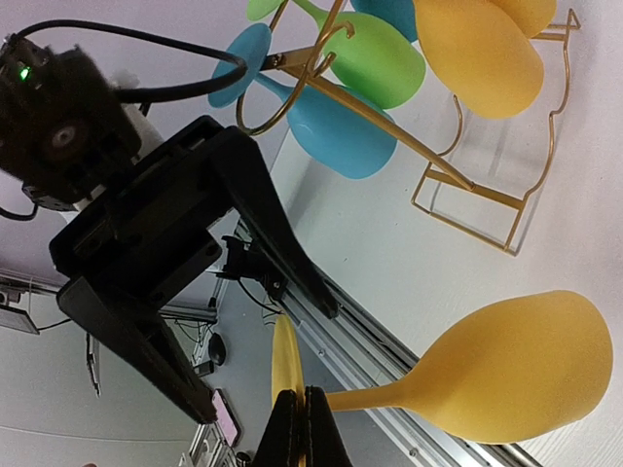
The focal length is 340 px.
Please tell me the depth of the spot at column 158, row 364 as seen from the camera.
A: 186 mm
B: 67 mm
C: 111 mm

C

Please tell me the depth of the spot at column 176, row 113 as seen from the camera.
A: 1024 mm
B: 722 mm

B

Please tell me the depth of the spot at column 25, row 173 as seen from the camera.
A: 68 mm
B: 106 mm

A

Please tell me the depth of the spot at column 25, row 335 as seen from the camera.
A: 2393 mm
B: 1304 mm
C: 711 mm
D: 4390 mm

C

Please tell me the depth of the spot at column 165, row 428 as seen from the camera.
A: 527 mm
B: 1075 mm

B

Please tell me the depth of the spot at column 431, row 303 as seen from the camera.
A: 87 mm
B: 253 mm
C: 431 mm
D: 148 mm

C

